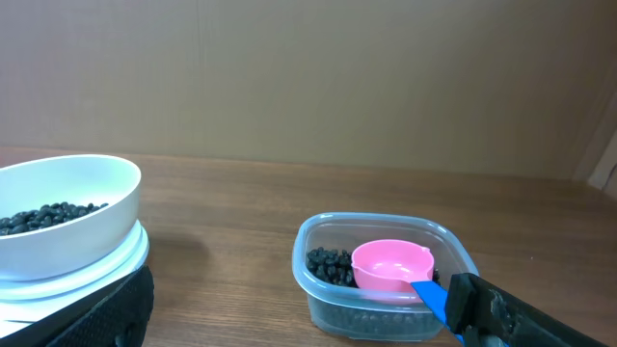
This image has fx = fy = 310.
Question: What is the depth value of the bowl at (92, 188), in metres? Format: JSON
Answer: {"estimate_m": 0.380}

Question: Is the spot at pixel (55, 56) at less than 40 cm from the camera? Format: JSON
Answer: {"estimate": false}

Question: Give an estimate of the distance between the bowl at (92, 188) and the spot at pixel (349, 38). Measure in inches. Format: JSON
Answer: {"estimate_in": 17.9}

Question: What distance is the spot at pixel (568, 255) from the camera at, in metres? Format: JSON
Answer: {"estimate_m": 0.409}

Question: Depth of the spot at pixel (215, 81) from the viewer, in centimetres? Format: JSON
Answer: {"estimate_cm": 58.4}

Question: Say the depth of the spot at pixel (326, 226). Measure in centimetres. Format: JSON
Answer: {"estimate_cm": 33.4}

